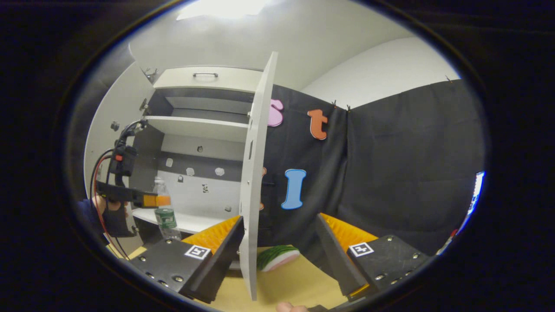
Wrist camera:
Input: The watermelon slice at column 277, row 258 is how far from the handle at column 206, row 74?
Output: It comes to 0.962 metres.
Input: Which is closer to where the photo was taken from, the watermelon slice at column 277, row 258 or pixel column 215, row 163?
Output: The watermelon slice at column 277, row 258, I think.
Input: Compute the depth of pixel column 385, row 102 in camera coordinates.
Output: I'd say 0.701 metres.
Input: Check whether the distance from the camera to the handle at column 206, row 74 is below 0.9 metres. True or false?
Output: True.
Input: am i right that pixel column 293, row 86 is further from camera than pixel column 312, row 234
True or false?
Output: True.
